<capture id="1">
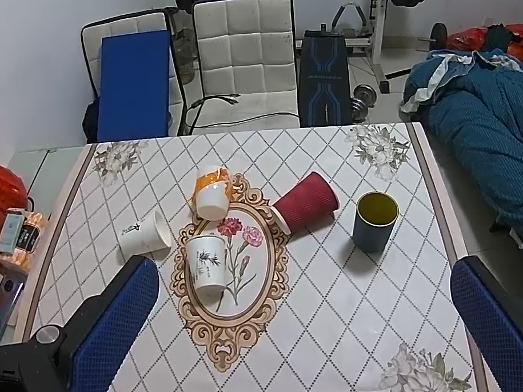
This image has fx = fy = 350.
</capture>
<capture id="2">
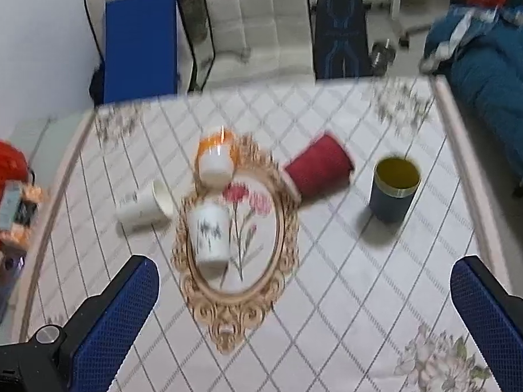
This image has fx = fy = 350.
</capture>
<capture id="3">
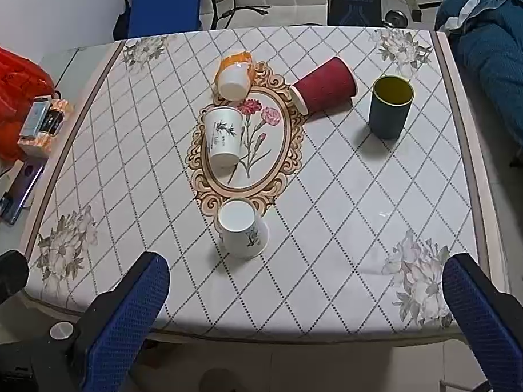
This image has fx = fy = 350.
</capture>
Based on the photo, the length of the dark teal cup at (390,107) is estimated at 12 cm.
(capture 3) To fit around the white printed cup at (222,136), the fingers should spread 6 cm.
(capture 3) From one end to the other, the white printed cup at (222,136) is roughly 11 cm.
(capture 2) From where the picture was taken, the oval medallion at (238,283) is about 54 cm away.
